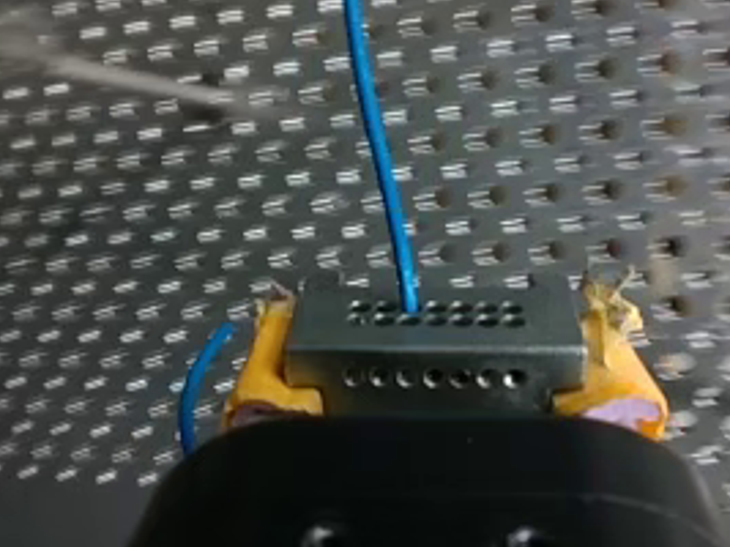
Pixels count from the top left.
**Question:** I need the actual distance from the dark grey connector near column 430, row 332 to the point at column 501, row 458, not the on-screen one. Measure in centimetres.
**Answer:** About 4.1 cm.

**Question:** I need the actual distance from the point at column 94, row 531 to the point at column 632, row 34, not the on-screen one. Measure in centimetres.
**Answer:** About 29.3 cm.

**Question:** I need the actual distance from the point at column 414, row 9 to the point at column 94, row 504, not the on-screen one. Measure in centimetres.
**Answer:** About 24.2 cm.

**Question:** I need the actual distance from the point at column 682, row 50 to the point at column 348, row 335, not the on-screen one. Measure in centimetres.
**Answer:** About 18.9 cm.

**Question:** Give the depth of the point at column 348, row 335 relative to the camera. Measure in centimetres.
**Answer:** 12.1 cm or so.

